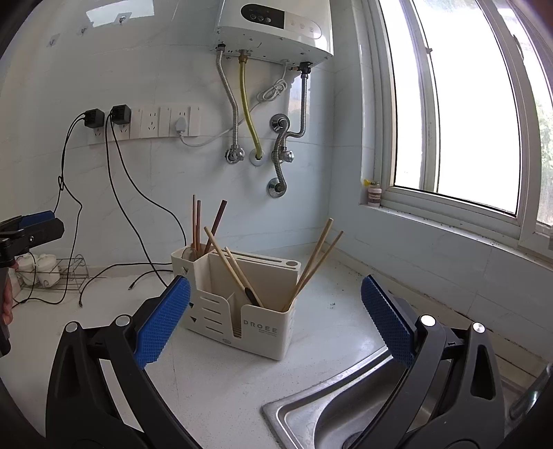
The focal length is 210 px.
[request] What's the distance to the counter at 214,376 from the camera position? Roughly is fine.
[reply] 26 cm
[request] What is the range offset of the point at 434,215 behind the point at 195,358? Roughly is fine.
[reply] 16 cm
[request] how far away is the point at 121,188 from the camera in this shot
Roughly is fine.
[reply] 48 cm
[request] Which is nearer to us in this shot, the point at 300,360 or the point at 178,149?
[reply] the point at 300,360
[request] Could you estimate how far the point at 446,169 is from the camera? Roughly is fine.
[reply] 45 cm
